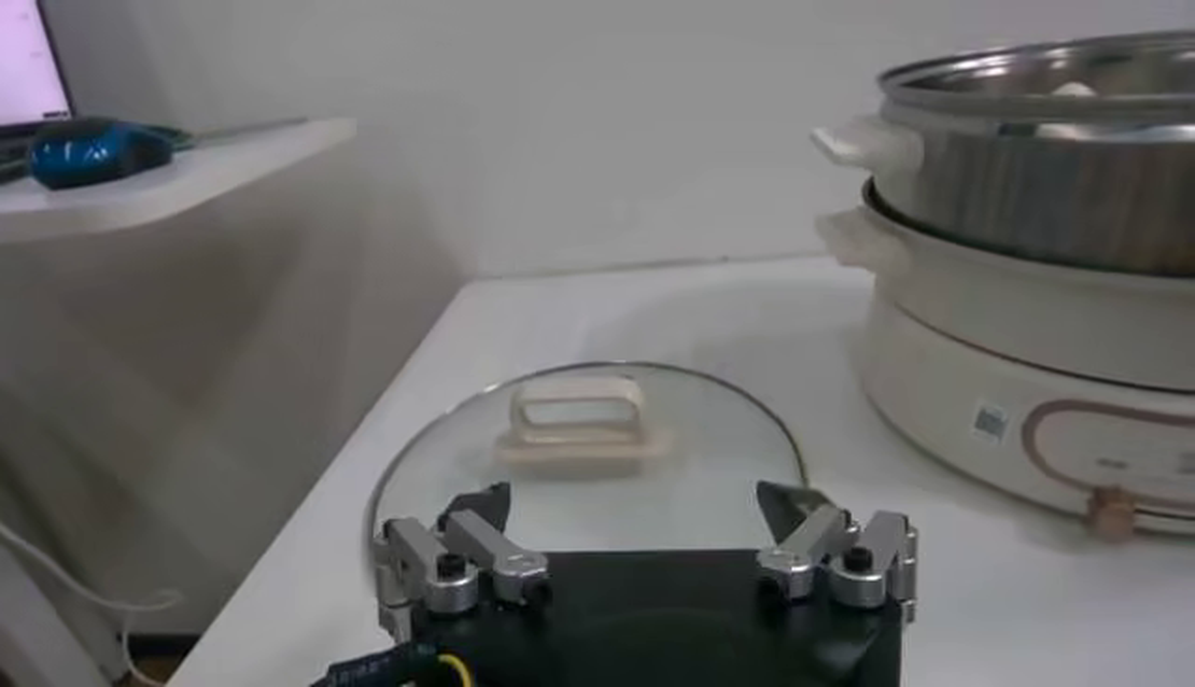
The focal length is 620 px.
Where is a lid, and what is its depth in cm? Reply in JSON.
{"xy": [678, 504], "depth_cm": 38.0}
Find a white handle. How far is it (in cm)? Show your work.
Pixel: (872, 144)
Endpoints: (815, 144), (921, 144)
Span in the image = 921 − 815 = 106 px
True span ≈ 6.1 cm
Distance = focal length × true span / span in the image = 620 × 6.1 / 106 = 35.7 cm
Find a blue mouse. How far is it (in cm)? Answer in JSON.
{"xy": [88, 152], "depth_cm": 38.4}
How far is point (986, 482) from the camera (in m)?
0.355
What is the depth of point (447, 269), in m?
0.766
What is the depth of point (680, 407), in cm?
47.0
